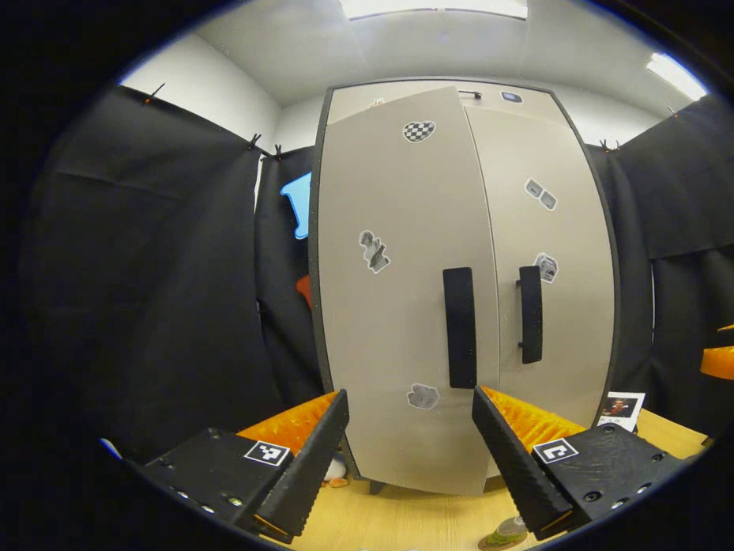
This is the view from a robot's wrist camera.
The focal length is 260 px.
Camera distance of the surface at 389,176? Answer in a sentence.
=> The surface at 389,176 appears at a camera distance of 345 millimeters.
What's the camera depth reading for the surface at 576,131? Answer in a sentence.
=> The range from the camera to the surface at 576,131 is 288 millimeters.
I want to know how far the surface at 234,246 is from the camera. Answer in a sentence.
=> The camera sees the surface at 234,246 at a depth of 910 millimeters.
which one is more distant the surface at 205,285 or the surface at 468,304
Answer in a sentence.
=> Of the pair the surface at 205,285 and the surface at 468,304, the one farther out is the surface at 205,285.
